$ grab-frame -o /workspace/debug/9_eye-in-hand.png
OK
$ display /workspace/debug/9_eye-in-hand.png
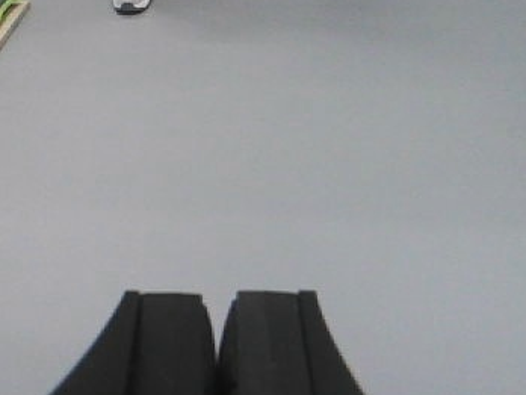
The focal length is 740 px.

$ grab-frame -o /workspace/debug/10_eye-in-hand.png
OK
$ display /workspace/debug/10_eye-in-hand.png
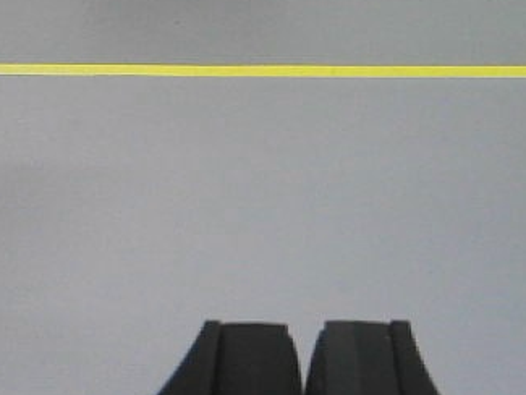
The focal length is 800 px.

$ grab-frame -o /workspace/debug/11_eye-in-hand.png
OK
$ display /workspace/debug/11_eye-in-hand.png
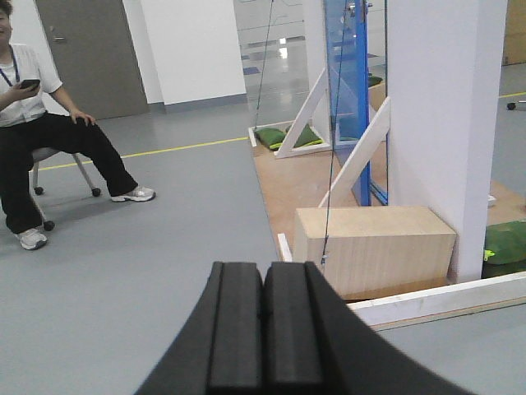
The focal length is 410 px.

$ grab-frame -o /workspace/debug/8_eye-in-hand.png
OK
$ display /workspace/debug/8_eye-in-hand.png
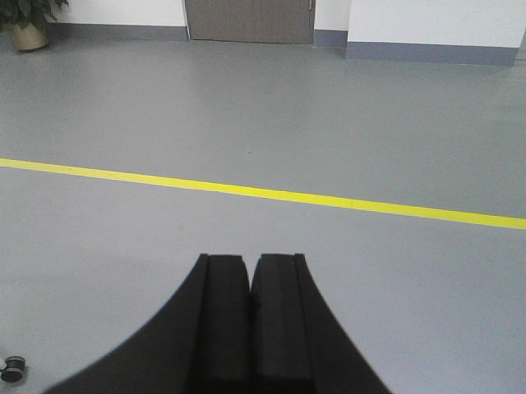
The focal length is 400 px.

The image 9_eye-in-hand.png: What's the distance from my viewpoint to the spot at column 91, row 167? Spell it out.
one hundred fifty-five centimetres

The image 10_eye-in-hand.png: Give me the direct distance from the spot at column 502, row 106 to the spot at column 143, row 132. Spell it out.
eighty centimetres

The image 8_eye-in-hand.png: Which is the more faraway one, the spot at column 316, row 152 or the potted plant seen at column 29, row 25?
the potted plant seen at column 29, row 25

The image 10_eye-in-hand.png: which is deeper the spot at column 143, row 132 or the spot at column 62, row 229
the spot at column 143, row 132

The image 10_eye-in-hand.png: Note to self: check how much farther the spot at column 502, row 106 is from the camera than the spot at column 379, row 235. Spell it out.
thirty centimetres

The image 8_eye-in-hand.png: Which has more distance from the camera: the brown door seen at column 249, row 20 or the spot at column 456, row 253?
the brown door seen at column 249, row 20

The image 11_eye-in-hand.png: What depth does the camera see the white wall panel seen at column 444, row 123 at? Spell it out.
one hundred thirty centimetres

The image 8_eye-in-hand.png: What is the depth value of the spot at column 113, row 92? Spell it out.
two hundred forty-two centimetres

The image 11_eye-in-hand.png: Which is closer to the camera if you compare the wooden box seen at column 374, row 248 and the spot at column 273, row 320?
the spot at column 273, row 320

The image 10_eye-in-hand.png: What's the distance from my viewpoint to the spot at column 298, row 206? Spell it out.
one hundred fifty-three centimetres

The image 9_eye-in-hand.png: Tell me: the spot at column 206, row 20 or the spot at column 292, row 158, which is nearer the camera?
the spot at column 292, row 158

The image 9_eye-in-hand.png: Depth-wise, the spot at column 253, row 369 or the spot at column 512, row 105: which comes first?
the spot at column 253, row 369

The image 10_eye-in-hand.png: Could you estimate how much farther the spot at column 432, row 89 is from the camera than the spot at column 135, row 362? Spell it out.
fifty-five centimetres

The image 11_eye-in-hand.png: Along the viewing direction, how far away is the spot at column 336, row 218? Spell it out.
one hundred thirty-seven centimetres

